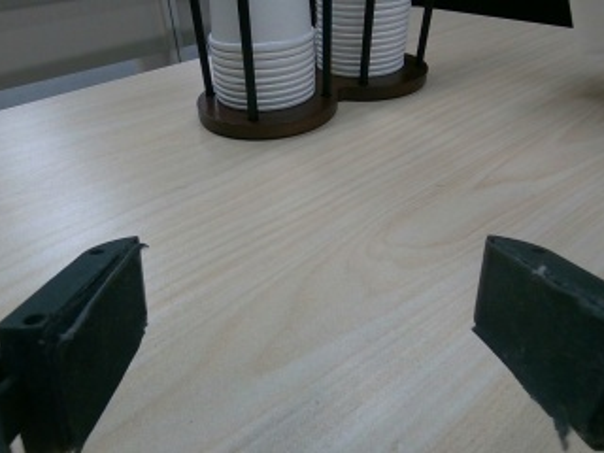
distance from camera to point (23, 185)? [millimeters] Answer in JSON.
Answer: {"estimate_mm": 237}
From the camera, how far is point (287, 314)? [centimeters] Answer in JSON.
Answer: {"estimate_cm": 16.0}
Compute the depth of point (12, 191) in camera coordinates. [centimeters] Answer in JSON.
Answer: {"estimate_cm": 23.2}
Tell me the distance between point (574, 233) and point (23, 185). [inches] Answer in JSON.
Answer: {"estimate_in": 11.8}
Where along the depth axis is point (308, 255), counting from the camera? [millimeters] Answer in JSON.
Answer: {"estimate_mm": 186}
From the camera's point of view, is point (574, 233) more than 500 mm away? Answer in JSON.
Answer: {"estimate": false}
